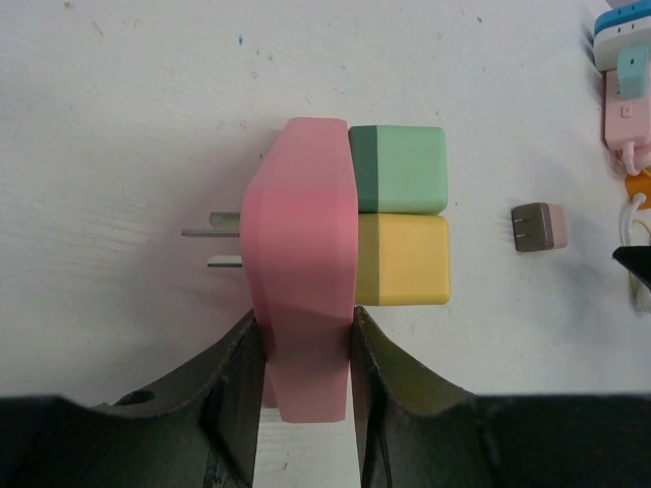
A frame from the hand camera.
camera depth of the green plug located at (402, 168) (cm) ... 17.5
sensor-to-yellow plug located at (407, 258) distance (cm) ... 16.9
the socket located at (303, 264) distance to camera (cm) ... 10.2
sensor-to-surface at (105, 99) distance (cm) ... 16.9
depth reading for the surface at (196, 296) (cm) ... 18.3
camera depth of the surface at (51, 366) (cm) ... 14.8
